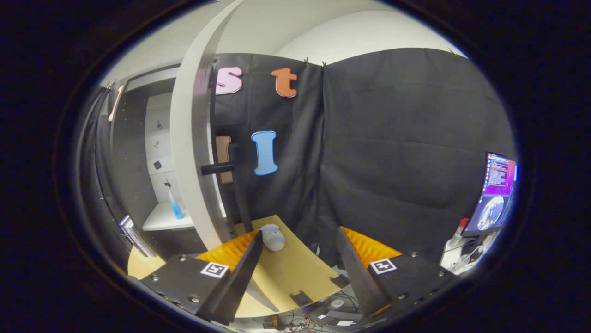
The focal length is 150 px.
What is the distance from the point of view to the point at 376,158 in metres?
0.828

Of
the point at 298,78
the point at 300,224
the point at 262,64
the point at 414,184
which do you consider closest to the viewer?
the point at 414,184

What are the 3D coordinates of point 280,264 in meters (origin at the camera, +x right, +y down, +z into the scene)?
(-0.083, 0.475, 0.562)

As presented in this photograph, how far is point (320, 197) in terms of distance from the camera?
4.455ft

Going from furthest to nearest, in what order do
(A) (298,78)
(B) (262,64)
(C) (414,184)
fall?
(A) (298,78)
(B) (262,64)
(C) (414,184)

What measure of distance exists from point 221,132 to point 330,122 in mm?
787

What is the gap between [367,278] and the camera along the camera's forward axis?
6.1 centimetres

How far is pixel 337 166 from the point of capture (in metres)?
1.121

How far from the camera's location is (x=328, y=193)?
48.85 inches

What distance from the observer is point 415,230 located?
2.092 ft

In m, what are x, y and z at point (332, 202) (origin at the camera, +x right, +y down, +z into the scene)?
(0.278, 0.285, 1.222)

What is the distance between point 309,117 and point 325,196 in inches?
30.86

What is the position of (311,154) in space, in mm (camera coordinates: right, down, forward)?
(104, -169, 1205)

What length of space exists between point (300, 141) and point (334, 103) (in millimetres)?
428

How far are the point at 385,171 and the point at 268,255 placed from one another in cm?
82.2

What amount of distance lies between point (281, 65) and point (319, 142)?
2.559 feet

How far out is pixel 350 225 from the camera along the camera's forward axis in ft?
3.608

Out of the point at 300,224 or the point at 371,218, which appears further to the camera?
the point at 300,224

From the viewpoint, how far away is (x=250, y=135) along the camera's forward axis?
93.0 centimetres

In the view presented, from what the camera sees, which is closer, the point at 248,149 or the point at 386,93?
the point at 386,93

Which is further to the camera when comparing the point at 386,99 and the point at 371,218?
the point at 371,218

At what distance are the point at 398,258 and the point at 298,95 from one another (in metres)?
1.200

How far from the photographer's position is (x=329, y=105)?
105.3cm
